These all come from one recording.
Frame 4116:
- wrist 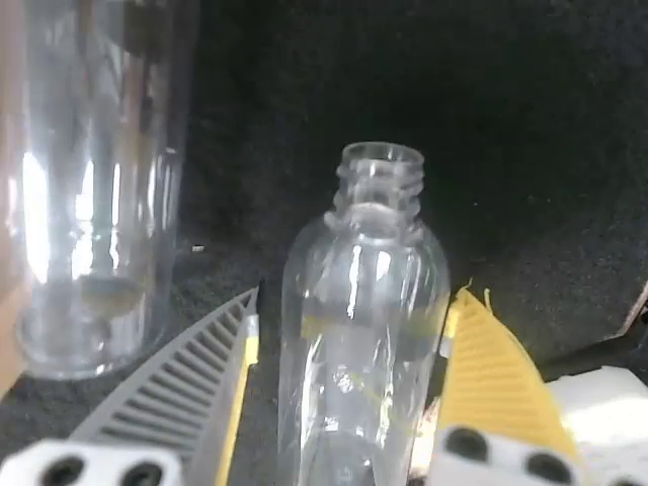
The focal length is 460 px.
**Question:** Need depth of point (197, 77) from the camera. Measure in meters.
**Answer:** 0.120 m

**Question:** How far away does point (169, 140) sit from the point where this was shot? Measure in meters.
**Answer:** 0.125 m

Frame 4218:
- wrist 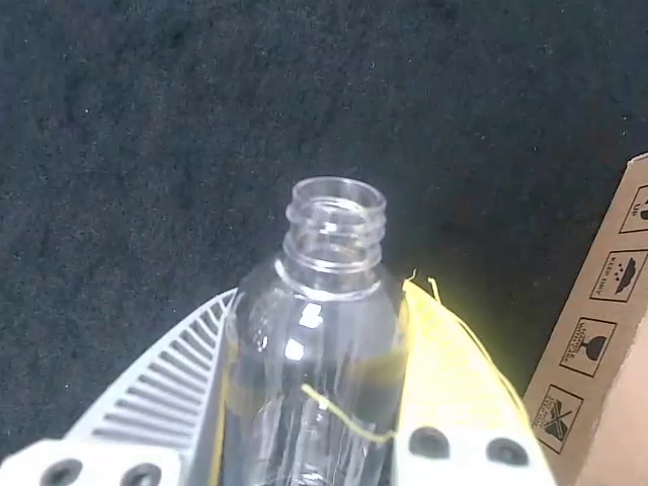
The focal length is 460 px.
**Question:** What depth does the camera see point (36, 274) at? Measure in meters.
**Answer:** 0.200 m

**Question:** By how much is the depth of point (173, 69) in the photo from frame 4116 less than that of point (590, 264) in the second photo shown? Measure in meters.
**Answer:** 0.087 m

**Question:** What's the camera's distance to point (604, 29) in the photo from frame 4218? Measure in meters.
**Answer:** 0.218 m

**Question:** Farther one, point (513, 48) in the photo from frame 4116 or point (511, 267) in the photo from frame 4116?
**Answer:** point (511, 267) in the photo from frame 4116

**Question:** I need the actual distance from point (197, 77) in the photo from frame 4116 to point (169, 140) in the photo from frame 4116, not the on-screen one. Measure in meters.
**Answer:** 0.018 m

